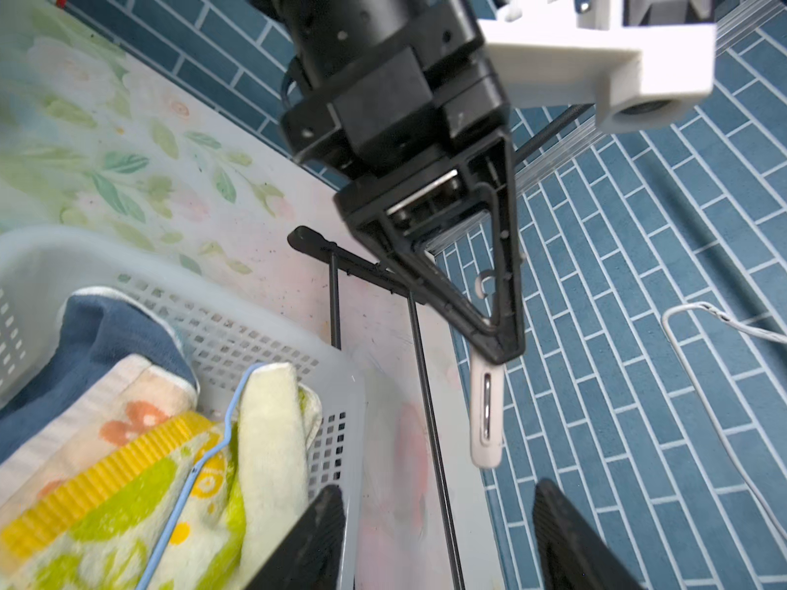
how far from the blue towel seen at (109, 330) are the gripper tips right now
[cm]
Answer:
26.4 cm.
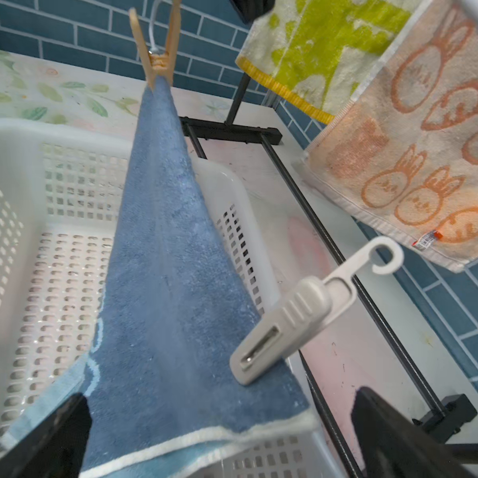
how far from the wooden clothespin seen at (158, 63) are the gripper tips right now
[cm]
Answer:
20.9 cm.
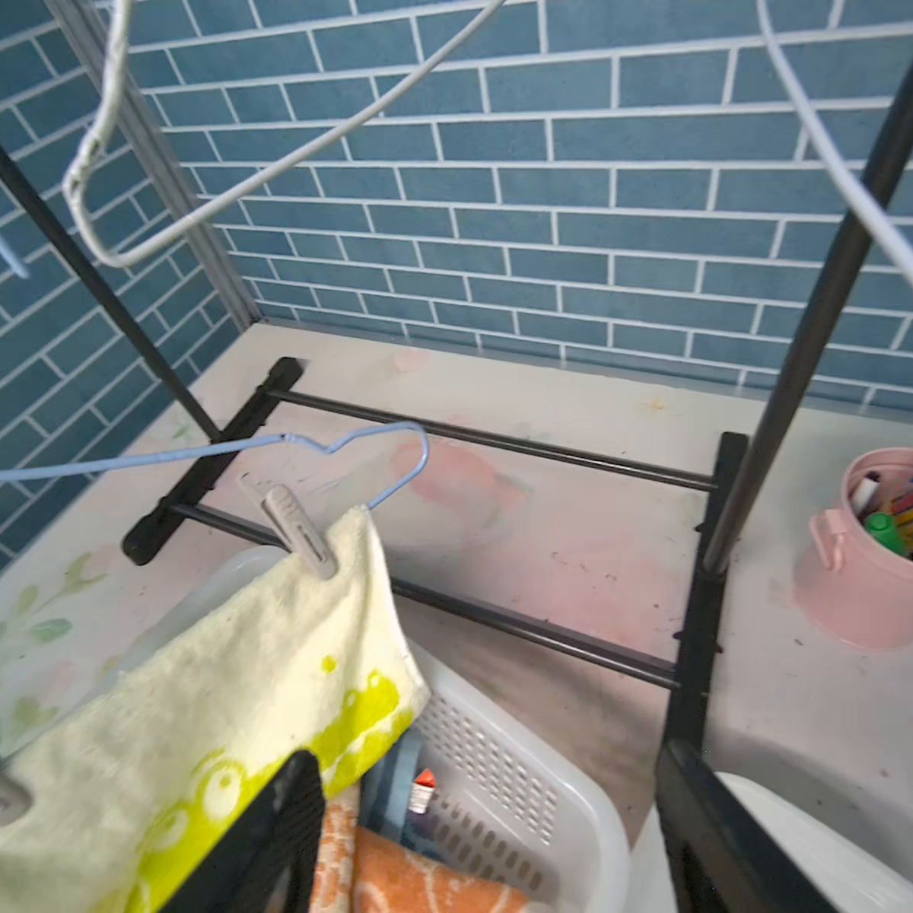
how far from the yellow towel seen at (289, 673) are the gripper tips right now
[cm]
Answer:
25.3 cm.
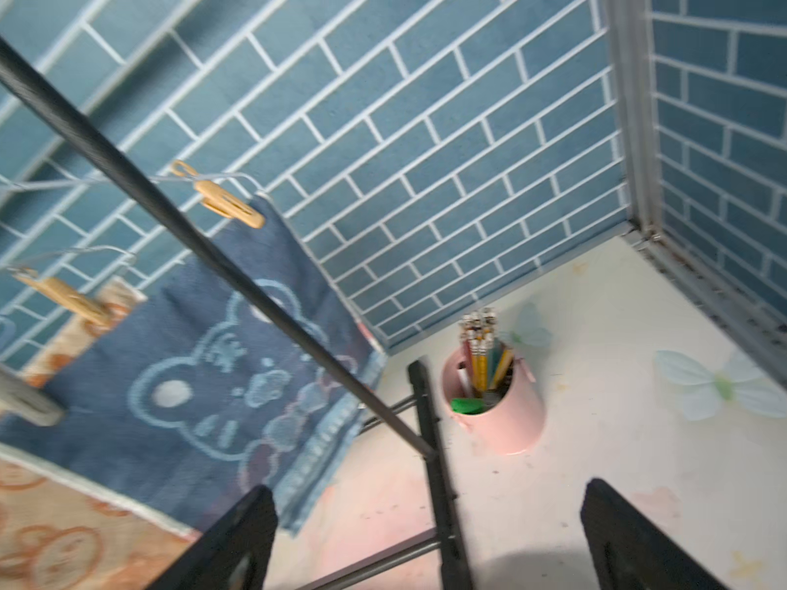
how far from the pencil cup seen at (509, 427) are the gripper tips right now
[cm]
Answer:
29.3 cm.
